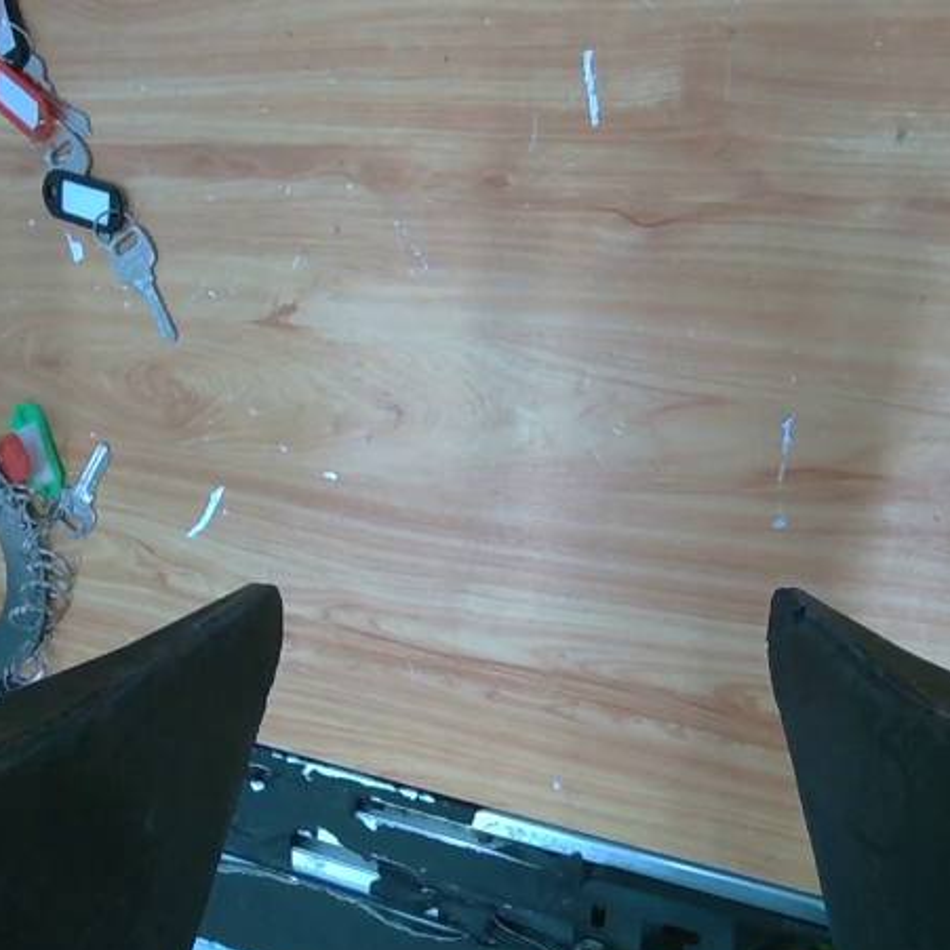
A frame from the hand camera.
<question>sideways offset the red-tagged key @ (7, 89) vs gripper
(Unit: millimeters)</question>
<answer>244 mm to the left, approximately.</answer>
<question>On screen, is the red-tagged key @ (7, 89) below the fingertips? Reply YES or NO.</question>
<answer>NO.</answer>
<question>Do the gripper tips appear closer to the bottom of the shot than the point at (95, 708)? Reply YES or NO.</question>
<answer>NO.</answer>
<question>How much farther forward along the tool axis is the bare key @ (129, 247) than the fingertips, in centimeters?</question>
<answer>About 24.4 cm, forward only.</answer>
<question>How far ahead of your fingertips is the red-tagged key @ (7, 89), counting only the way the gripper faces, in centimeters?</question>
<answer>Estimated 30.0 cm.</answer>
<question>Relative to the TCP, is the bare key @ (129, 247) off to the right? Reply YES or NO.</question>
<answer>NO</answer>
